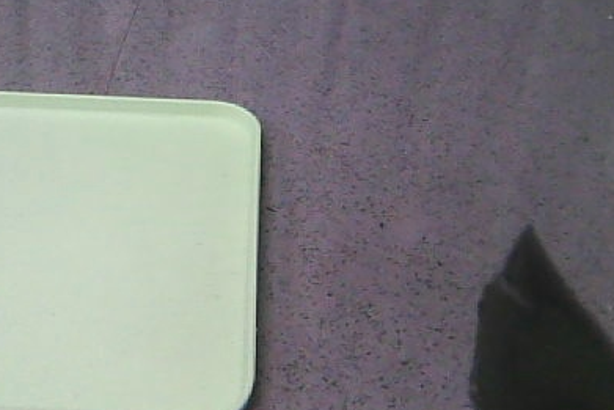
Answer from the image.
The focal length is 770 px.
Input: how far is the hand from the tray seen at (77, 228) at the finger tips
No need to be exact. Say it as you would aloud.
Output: Thirty-three centimetres.
